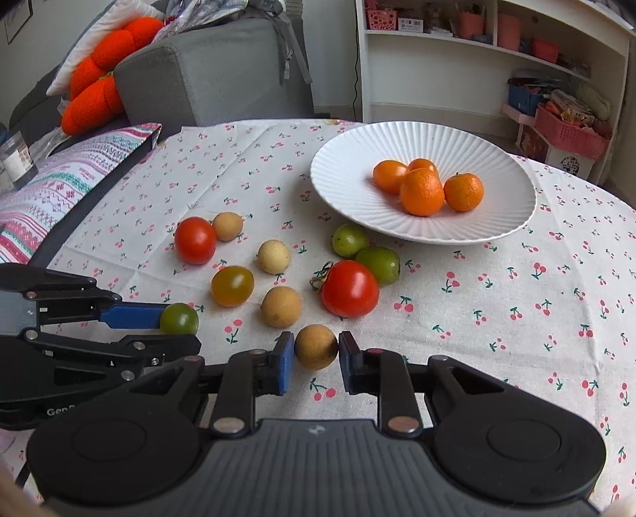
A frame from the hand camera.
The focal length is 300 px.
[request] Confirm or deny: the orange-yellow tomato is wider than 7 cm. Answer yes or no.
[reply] no
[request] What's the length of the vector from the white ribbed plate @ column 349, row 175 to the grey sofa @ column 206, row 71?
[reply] 41.2 cm
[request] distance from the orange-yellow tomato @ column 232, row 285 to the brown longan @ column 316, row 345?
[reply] 8.6 cm
